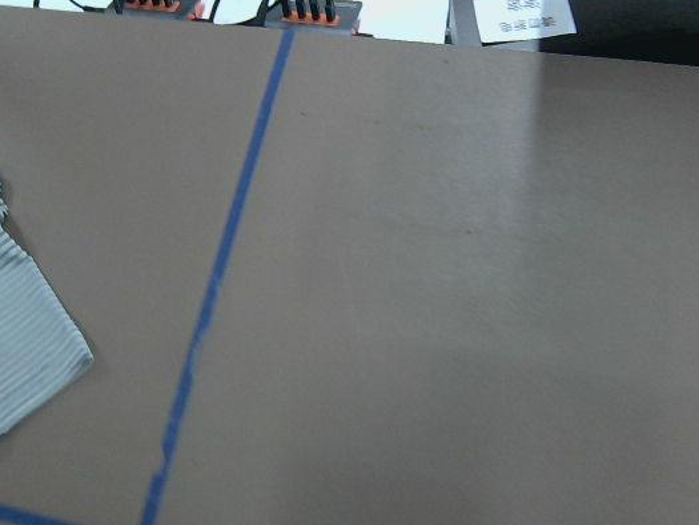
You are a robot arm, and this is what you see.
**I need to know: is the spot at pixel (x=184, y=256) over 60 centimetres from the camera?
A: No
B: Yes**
A

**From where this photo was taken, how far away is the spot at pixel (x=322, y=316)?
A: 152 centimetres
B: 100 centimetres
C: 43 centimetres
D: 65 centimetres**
C

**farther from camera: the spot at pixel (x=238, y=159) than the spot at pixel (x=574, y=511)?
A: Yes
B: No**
A

